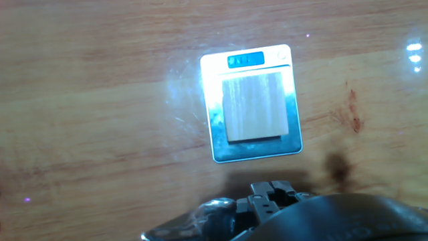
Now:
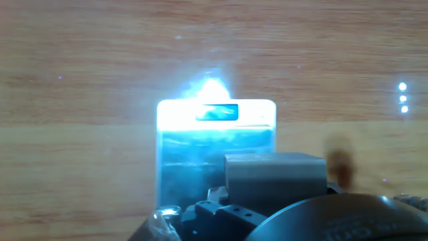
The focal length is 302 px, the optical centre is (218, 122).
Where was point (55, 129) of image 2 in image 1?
[123, 89]
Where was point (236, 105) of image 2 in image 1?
[261, 52]
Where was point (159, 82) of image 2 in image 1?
[197, 43]
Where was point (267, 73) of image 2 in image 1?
[282, 25]
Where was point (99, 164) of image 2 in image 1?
[160, 112]
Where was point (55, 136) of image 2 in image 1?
[124, 95]
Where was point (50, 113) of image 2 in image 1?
[117, 77]
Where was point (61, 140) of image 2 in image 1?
[129, 97]
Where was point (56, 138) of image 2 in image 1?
[125, 96]
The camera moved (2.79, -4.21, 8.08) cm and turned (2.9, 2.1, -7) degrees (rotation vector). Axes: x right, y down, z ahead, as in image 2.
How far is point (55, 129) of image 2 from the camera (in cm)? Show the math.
In image 1: (123, 89)
Lens distortion: small
With the camera's turn undone = (123, 89) rotated by (-2.9, -2.1, 7) degrees = (115, 92)
Disparity in x = 115 - 55 = 60 px
Pixels from centre = 115 - 218 = -103 px
Depth = (focal length × move right - pixels from centre × move ahead) / disparity = (302 × 2.79 - (-103) × 8.08) / 60 = (842.58 - (-832.24)) / 60 = 1674.82 / 60 = 27.9 cm
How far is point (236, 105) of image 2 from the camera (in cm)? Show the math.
In image 1: (261, 52)
Lens distortion: small
With the camera's turn undone = (261, 52) rotated by (-2.9, -2.1, 7) degrees = (257, 73)
Disparity in y = 73 - 105 = -32 px
Pixels from centre = 73 - 122 = -49 px
Depth = (focal length × move down - pixels from centre × move ahead) / disparity = (302 × (-4.21) - (-49) × 8.08) / (-32) = (-1271.42 - (-395.92)) / (-32) = -875.5 / (-32) = 27.4 cm
